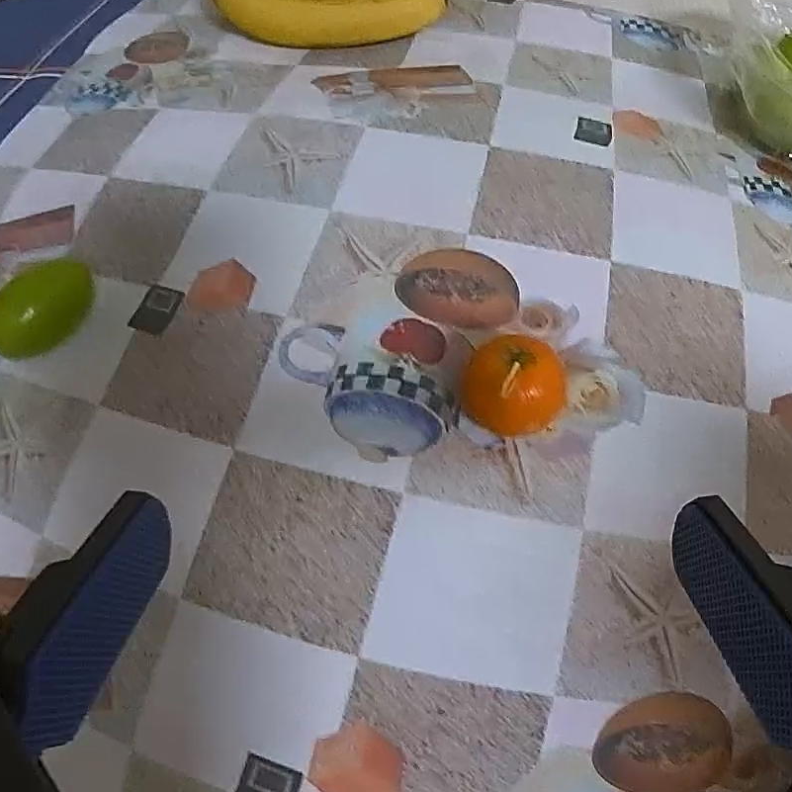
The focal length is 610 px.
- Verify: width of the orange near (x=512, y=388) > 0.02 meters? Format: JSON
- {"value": true}
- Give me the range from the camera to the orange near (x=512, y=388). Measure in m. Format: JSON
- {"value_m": 0.204}
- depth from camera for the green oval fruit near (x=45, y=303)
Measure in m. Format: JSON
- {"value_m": 0.228}
